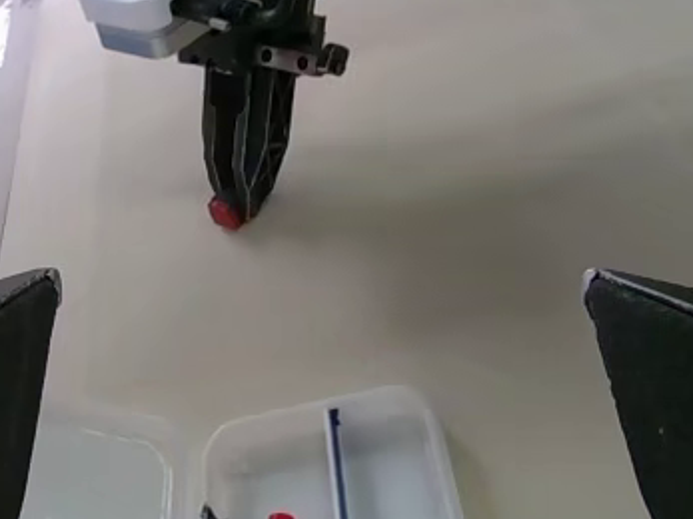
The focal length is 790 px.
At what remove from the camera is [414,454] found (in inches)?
11.27

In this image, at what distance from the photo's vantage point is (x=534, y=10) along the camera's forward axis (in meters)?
0.440

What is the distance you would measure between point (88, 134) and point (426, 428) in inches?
12.10

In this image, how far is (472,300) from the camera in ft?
1.062

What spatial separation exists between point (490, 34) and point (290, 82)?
136mm

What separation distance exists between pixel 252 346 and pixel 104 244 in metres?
0.124

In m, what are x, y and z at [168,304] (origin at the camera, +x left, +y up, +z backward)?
(0.085, -0.021, -0.369)

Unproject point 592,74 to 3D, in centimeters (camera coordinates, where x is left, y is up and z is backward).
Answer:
(-11.7, 8.9, -39.3)

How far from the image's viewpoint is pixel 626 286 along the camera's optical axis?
3.92 inches

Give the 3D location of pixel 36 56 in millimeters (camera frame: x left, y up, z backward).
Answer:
(236, 155, -578)

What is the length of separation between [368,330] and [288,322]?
37mm

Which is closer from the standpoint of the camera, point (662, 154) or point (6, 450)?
point (6, 450)

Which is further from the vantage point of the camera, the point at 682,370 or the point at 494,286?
the point at 494,286

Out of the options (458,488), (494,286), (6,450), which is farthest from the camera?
(494,286)

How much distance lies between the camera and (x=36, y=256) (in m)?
0.422

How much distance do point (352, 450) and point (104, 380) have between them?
124 mm

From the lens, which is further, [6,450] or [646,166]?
[646,166]

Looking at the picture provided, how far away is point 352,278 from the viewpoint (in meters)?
0.350

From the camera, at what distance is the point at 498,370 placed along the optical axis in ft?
0.983

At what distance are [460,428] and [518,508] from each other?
0.035 meters

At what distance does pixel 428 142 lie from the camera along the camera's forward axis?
0.393 m

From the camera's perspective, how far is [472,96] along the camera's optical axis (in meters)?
0.407

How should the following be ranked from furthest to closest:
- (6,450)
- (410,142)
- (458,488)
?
1. (410,142)
2. (458,488)
3. (6,450)
